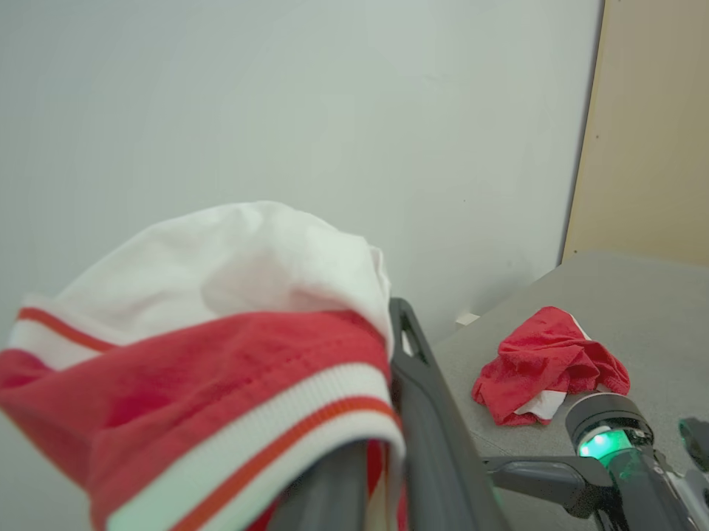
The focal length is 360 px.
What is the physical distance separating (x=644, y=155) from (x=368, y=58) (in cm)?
96.7

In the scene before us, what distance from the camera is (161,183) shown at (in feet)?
1.679

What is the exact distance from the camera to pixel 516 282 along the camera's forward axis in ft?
4.425

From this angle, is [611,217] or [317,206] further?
[611,217]

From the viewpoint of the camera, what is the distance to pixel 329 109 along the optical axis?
0.665 metres

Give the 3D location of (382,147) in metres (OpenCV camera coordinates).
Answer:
(0.059, -0.251, 0.768)

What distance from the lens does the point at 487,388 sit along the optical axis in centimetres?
51.5

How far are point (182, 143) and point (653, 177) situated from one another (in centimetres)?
130.3

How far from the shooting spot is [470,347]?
2.164ft

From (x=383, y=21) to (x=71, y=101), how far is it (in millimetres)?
549

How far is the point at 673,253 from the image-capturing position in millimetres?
1041

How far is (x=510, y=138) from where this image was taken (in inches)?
43.04

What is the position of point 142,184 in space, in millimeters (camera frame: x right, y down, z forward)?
(-283, -108, 496)

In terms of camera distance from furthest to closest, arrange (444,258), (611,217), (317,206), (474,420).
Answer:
(611,217), (444,258), (317,206), (474,420)

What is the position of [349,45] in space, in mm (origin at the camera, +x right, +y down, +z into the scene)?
(-8, -401, 663)

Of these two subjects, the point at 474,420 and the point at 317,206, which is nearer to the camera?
the point at 474,420

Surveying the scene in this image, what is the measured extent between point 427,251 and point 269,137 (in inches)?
20.05

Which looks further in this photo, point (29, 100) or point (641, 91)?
point (641, 91)

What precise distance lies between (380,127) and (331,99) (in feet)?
0.438

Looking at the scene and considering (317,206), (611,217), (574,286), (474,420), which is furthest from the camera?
(611,217)

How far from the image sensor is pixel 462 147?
95.4 centimetres

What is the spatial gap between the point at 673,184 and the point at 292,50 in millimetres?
1149

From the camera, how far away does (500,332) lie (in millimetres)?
686
